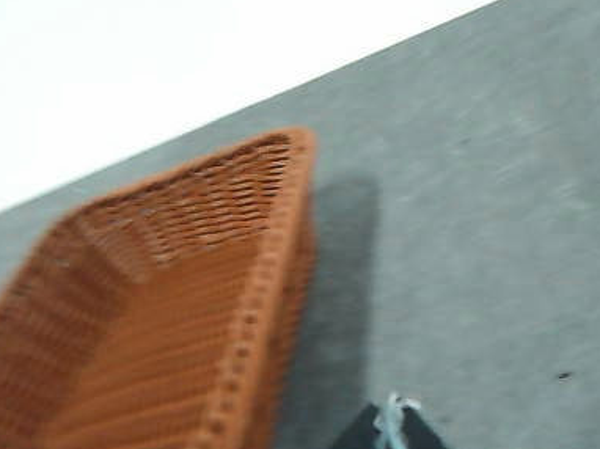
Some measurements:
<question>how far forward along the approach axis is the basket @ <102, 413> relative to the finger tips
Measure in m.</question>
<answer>0.208</answer>
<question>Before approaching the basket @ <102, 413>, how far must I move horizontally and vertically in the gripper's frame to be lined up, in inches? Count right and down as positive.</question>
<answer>[-6.0, 5.0]</answer>
